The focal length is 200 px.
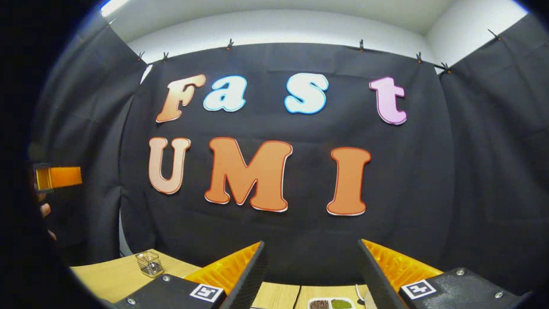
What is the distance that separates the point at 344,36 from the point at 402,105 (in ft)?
5.598

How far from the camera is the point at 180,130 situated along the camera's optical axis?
864 mm

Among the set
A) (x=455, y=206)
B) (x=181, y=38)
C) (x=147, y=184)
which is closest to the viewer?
(x=455, y=206)

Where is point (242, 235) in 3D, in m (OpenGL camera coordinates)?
(-0.149, -0.387, -0.751)

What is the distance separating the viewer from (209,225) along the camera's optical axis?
2.552 ft

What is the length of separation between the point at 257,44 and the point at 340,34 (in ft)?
4.815

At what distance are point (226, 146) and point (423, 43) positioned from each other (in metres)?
2.907

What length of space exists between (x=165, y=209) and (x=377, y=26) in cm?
308.4

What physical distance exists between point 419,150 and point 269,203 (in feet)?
2.349

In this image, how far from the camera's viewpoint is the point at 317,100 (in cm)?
79.5

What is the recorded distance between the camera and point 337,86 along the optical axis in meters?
0.809

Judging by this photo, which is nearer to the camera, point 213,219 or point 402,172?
point 402,172

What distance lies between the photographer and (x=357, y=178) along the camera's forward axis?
708mm

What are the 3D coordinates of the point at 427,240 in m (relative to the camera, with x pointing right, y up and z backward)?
(0.688, -0.460, -0.589)

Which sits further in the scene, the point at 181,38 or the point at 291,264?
the point at 181,38

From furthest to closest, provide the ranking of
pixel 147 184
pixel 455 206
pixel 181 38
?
pixel 181 38 > pixel 147 184 > pixel 455 206

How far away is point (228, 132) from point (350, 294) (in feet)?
3.011

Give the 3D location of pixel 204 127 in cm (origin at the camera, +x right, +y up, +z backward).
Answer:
(-32.8, 14.0, -84.8)

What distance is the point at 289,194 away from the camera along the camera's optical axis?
0.739m

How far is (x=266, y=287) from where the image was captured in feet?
2.011

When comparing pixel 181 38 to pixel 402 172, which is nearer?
pixel 402 172

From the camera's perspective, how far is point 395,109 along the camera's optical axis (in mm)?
736

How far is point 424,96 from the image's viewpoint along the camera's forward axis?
2.453 feet
